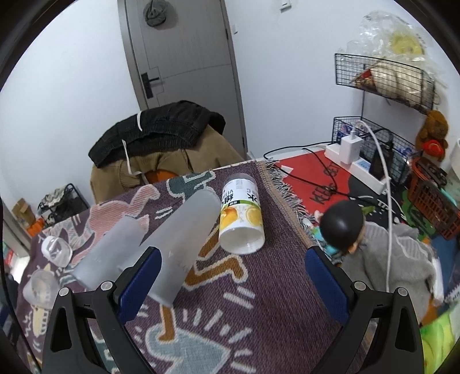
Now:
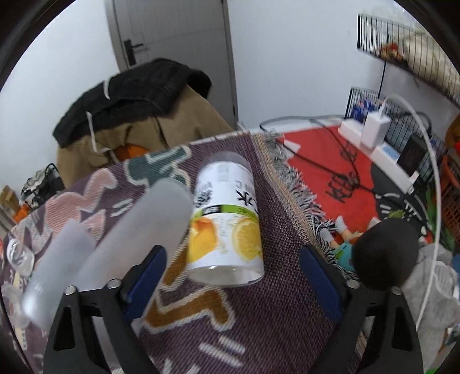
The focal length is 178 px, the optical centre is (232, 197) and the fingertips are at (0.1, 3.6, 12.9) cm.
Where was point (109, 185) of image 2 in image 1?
[153, 196]
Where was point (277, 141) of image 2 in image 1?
[275, 166]
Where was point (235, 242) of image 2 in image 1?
[247, 217]
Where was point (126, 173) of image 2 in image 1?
[168, 188]
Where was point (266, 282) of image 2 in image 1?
[268, 251]
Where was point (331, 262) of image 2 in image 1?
[310, 237]
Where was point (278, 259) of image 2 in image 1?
[275, 237]
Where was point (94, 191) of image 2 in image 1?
[139, 200]
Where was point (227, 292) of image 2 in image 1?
[243, 258]
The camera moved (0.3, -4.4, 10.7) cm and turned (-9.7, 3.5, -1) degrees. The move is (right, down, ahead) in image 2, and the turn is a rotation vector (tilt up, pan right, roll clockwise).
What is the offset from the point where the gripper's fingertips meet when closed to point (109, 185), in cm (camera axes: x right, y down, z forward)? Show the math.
Match in image 1: (153, 196)
Lens distortion: too large to triangulate
Estimated depth ≈ 22.9 cm
Right of the camera ≈ -19.2 cm
Down from the camera ≈ -2.0 cm
Offset = (right, down, depth) - fingertips = (-19.2, -2.0, 22.9) - (0.1, 3.6, 12.9) = (-19.3, -5.6, 10.0) cm
Would the fingertips close on that exact spot? no
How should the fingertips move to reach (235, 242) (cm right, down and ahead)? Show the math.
Match in image 1: (247, 217)
Lens distortion: small
Without the rotation = (247, 217) rotated by (9.7, -3.5, 1) degrees = (236, 187)
Shift in y = 187 - 242 = -55 px
Pixels from centre = 187 - 197 = -10 px
Depth = (focal length * move down - pixels from centre * move ahead) / shift = (178 * (-4.4) - (-10) * 10.7) / (-55) = (-783.2 - (-107)) / (-55) = -676.2 / (-55) = 12.3 cm
Right of the camera = (x - centre x) * depth / focal length = (235 - 232) * 12.3 / 178 = 0.2 cm
Down from the camera = (y - centre y) * depth / focal length = (242 - 197) * 12.3 / 178 = 3.1 cm
Offset = (right, down, depth) - fingertips = (0.2, 3.1, 12.3) - (0.1, 3.6, 12.9) = (0.1, -0.5, -0.6) cm
Would the fingertips close on that exact spot? yes
